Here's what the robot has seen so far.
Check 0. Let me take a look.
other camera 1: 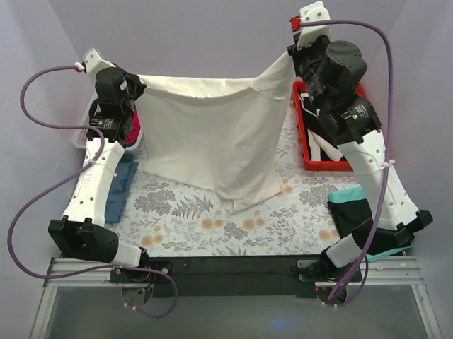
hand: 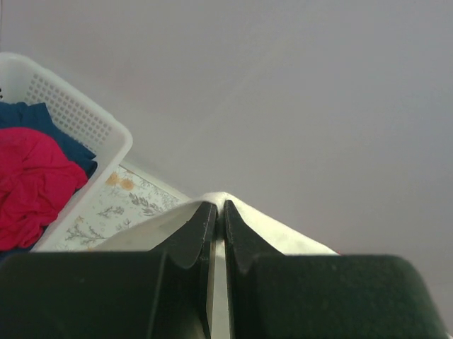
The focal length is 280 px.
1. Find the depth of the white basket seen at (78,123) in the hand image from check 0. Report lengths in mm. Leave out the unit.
539
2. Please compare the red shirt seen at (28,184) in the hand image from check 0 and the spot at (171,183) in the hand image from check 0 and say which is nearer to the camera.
red shirt seen at (28,184) in the hand image from check 0
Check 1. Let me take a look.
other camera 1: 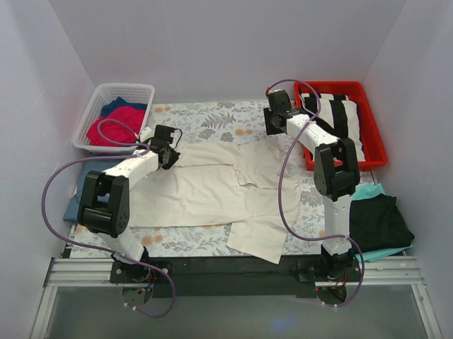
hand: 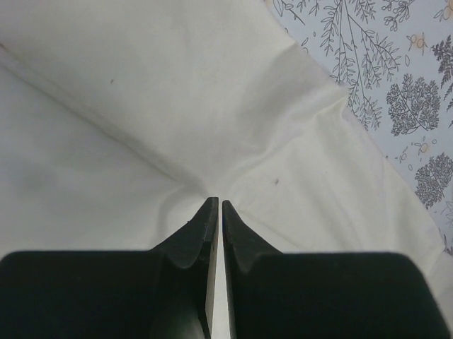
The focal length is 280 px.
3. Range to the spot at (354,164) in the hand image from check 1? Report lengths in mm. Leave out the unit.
238
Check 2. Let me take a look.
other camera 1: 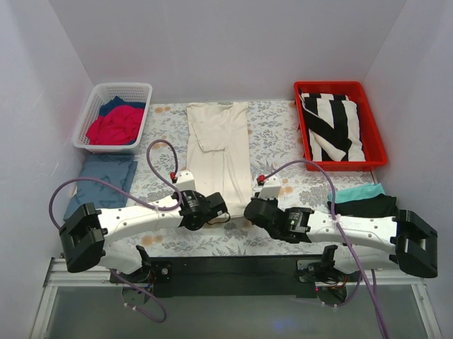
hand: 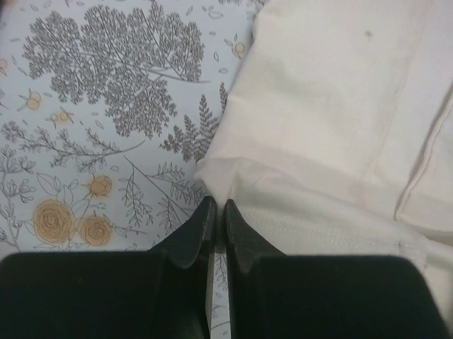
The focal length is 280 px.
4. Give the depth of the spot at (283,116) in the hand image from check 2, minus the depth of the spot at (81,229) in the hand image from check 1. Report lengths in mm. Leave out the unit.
32
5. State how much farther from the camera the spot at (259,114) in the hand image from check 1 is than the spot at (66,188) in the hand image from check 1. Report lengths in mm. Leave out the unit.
29
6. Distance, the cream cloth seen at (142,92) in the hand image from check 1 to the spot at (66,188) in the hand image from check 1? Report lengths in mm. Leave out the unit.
73
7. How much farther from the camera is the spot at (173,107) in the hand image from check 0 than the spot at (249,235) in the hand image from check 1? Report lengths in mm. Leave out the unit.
430
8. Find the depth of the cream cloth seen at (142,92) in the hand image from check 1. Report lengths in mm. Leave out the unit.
165
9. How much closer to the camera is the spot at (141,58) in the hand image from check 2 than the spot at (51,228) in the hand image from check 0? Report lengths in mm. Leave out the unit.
180
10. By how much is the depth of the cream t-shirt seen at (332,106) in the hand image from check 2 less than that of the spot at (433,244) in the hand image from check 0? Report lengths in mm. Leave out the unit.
478
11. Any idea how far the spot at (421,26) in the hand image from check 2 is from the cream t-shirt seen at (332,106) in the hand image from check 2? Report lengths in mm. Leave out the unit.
84
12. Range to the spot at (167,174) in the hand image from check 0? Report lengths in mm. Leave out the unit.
660
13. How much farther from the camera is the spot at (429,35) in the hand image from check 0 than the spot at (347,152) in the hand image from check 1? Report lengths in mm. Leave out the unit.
139
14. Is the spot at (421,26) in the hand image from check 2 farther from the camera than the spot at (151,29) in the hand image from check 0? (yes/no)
no
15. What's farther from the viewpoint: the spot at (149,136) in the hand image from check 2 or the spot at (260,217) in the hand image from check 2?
spot at (149,136) in the hand image from check 2
